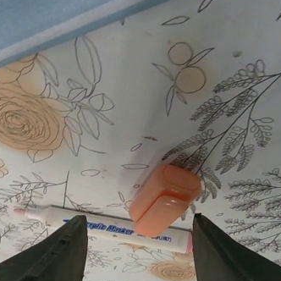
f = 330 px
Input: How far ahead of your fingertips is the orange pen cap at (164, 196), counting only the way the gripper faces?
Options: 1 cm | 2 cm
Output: 1 cm
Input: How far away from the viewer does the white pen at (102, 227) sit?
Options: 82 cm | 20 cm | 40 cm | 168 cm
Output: 20 cm
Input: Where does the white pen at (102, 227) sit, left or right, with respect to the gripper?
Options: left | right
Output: left
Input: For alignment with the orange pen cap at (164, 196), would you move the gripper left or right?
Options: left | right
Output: right
